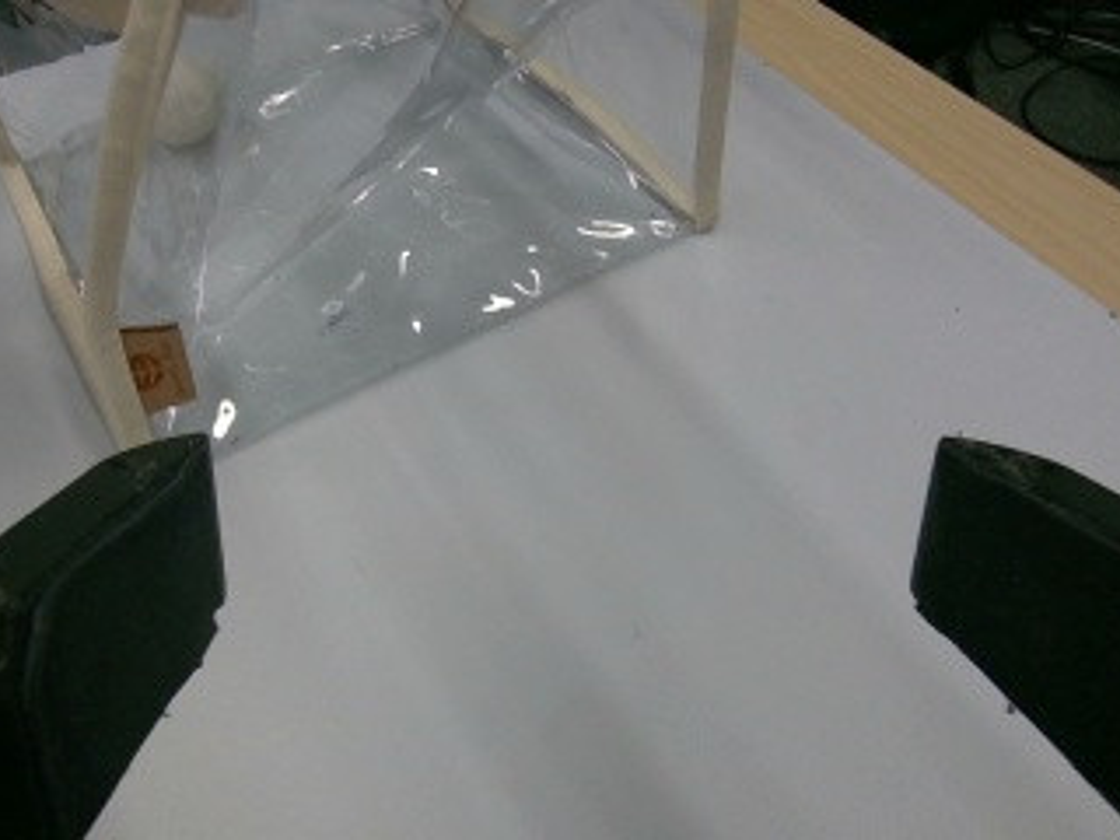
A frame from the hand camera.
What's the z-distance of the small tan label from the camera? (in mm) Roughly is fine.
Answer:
237 mm
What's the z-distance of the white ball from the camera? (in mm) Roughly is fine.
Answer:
377 mm
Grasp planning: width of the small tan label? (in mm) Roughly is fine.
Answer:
18 mm
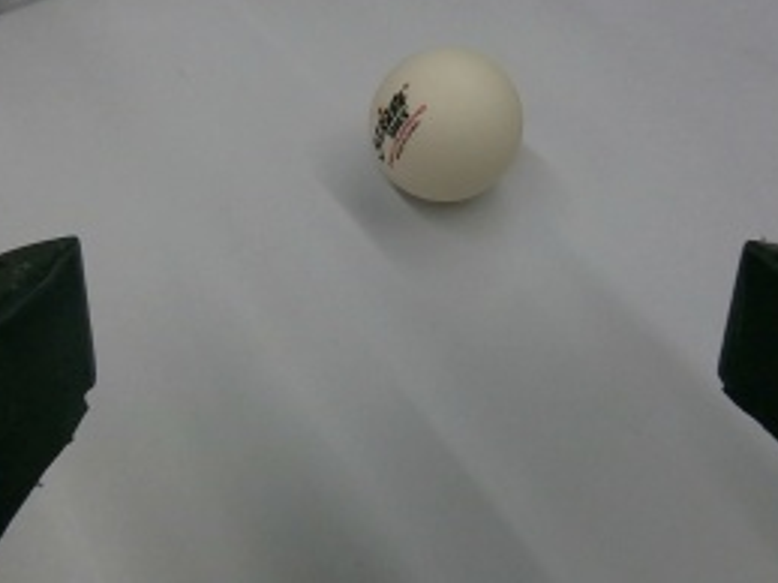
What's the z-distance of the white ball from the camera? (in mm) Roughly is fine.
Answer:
154 mm
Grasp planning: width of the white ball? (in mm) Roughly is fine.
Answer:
37 mm
